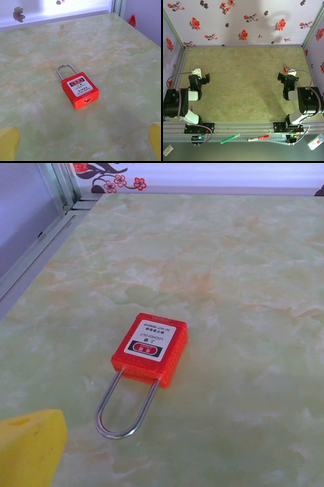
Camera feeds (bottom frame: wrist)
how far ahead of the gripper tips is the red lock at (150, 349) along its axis 7.8 centimetres from the fingertips.
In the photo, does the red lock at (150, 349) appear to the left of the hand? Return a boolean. True
